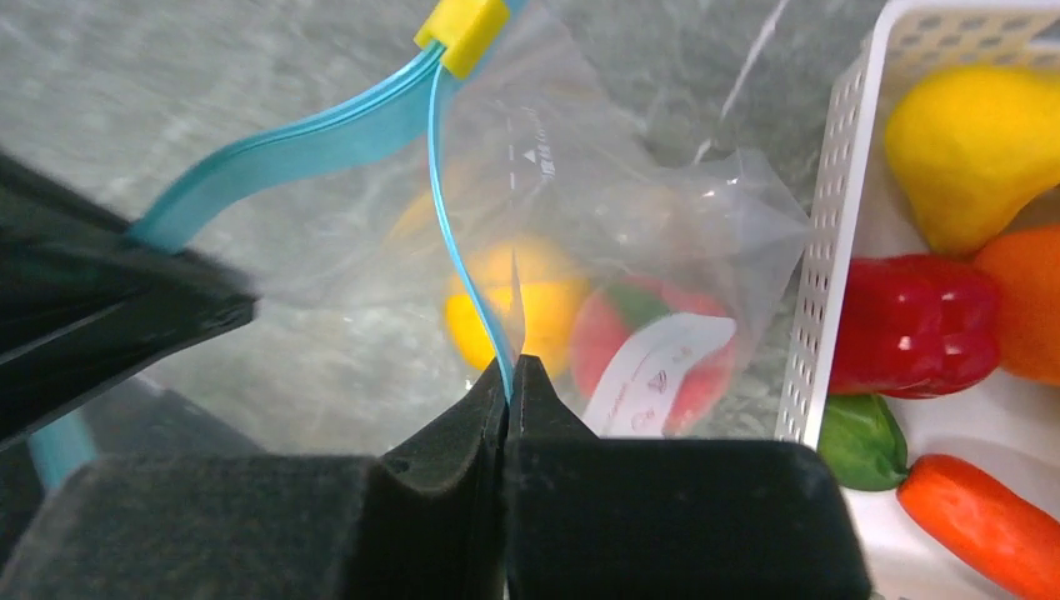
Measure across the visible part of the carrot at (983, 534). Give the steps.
Actual size ≈ 3.9 cm
Edges: (966, 561), (1012, 492)
Size in pixels = √((1012 - 966)² + (561 - 492)²) = 83 px
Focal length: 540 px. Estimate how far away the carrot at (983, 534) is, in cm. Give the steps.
Distance = focal length × actual size / size in pixels = 540 × 3.9 / 83 = 25.4 cm
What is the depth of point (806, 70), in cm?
28.6
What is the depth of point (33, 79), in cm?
38.6
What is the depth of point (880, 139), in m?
0.279
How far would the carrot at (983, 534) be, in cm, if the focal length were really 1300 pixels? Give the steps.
Distance = focal length × actual size / size in pixels = 1300 × 3.9 / 83 = 61.1 cm
